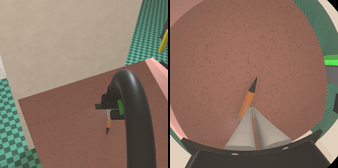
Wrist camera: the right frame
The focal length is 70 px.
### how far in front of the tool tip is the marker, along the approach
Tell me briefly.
Still 1.0 in.

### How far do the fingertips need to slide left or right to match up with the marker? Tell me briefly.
It's 0.2 in to the left.

